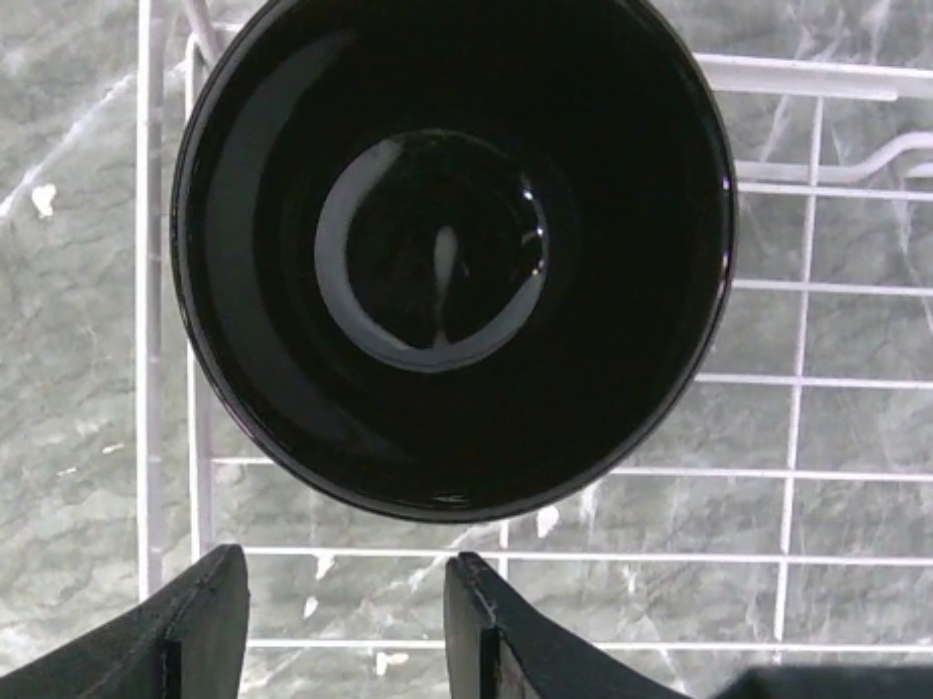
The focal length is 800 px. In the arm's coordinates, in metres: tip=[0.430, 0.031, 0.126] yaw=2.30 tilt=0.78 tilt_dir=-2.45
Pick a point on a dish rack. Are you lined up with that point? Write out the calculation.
Dish rack: at (917, 168)
Going straight down, the gripper lands at: (352, 484)
Offset right in the picture ≈ 0.190 m
Offset up in the picture ≈ 0.109 m
Picture right, in the arm's axes = (cos(yaw), sin(yaw)) = (cos(2.30), sin(2.30)) = (-0.666, 0.746)
Picture up, in the arm's axes = (-sin(yaw), cos(yaw)) = (-0.746, -0.666)
Move = offset right * picture right + offset up * picture up = 0.190 * (-0.666, 0.746) + 0.109 * (-0.746, -0.666) = (-0.208, 0.069) m
Goal = tip + move = (0.430, 0.031) + (-0.208, 0.069) = (0.222, 0.100) m
Distance to move = sqrt((-0.208)^2 + 0.069^2) = 0.219 m
Lined up (within 0.02 m)? 0.219 >= 0.02, so no
